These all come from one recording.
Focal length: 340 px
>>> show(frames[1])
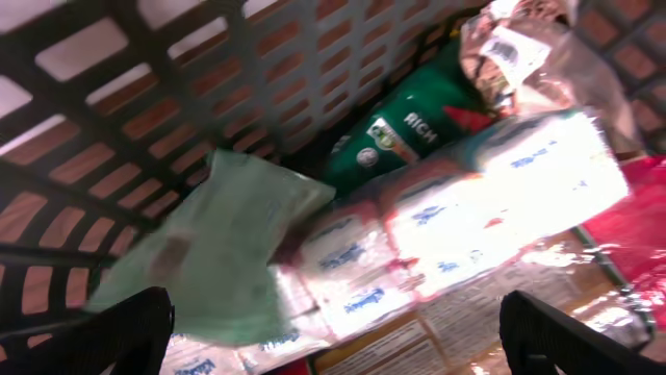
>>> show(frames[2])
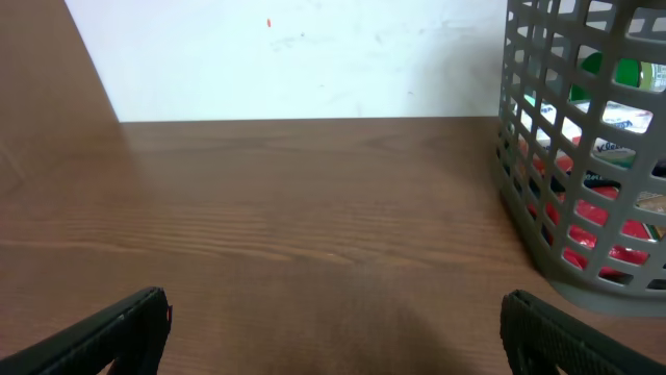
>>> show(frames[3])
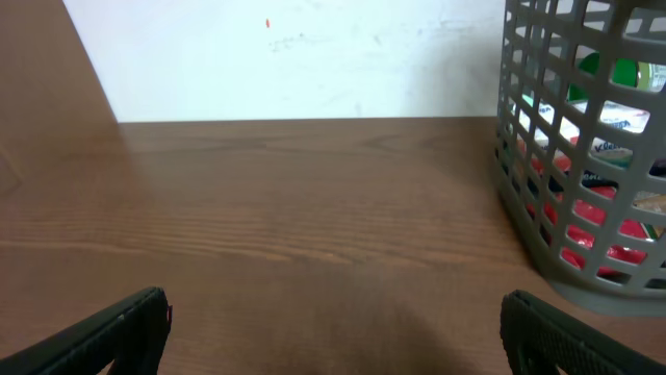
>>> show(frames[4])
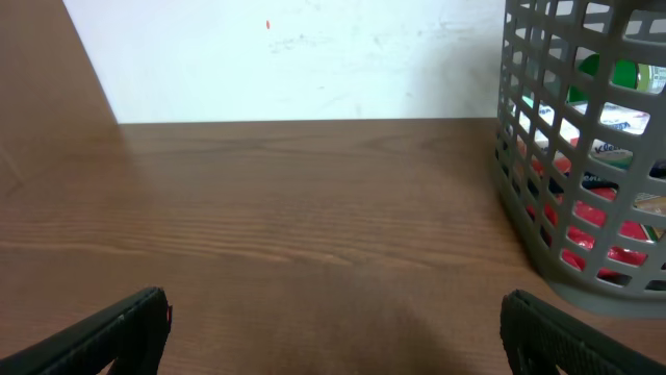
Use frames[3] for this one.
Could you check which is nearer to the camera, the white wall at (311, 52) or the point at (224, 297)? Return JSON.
{"estimate": "point at (224, 297)"}
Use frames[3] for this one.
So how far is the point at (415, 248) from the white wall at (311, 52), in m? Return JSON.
{"estimate_m": 0.386}
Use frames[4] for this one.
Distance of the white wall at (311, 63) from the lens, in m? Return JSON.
{"estimate_m": 0.576}
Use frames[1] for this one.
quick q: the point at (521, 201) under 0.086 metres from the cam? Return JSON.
{"estimate": false}
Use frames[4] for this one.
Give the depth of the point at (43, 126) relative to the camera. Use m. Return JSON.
{"estimate_m": 0.540}
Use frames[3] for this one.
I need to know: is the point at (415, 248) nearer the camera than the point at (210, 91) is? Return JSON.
{"estimate": true}
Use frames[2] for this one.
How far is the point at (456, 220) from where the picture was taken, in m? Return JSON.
{"estimate_m": 0.367}
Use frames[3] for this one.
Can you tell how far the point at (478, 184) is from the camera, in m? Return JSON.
{"estimate_m": 0.423}
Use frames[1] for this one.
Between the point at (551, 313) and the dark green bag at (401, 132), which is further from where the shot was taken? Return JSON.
{"estimate": "dark green bag at (401, 132)"}
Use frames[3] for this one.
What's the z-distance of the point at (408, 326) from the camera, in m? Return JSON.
{"estimate_m": 0.268}
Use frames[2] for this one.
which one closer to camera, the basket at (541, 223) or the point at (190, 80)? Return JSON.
{"estimate": "basket at (541, 223)"}
